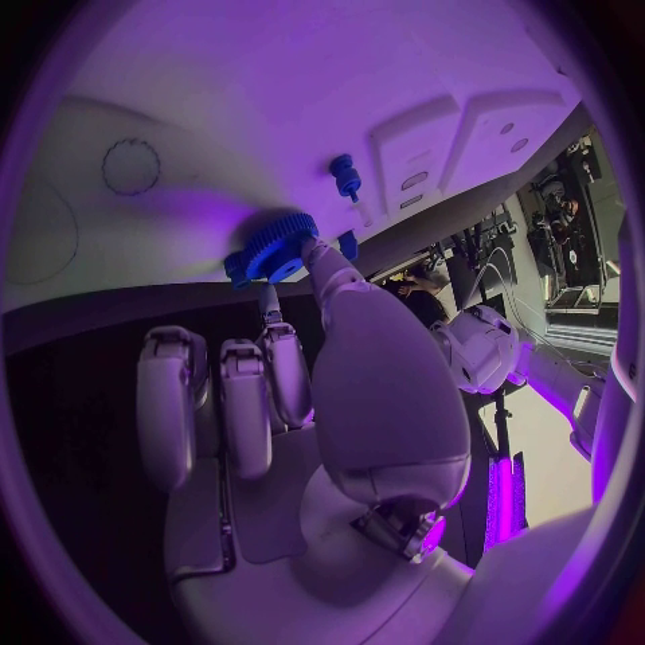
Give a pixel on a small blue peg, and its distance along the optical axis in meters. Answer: (347, 176), 0.087 meters
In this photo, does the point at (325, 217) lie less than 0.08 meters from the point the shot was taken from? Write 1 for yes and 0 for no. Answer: 0
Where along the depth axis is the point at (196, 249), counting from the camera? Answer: 0.104 meters
